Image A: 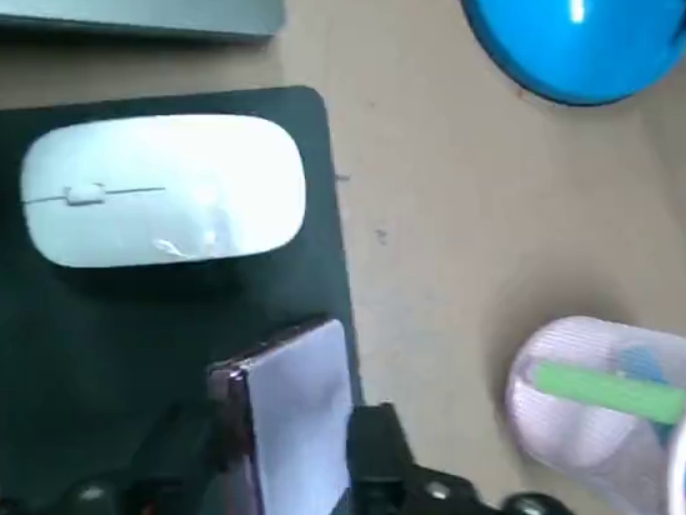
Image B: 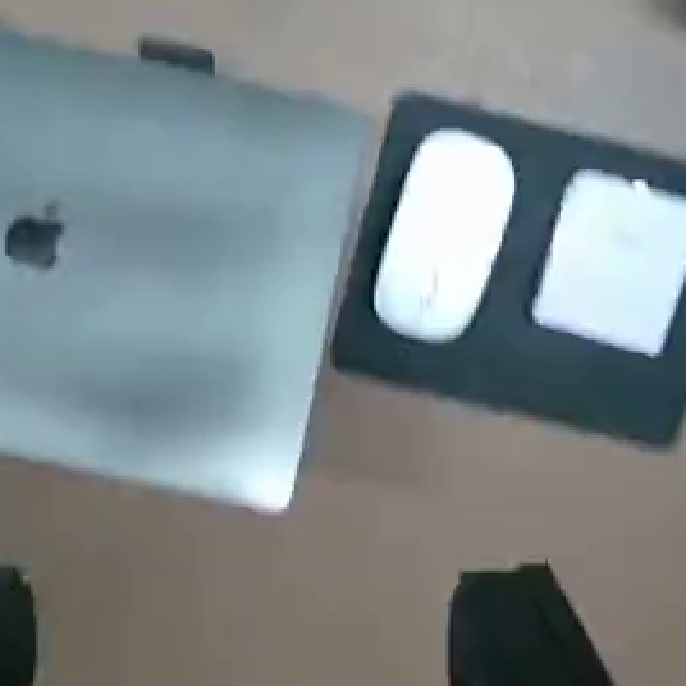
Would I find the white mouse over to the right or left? right
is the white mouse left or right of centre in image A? left
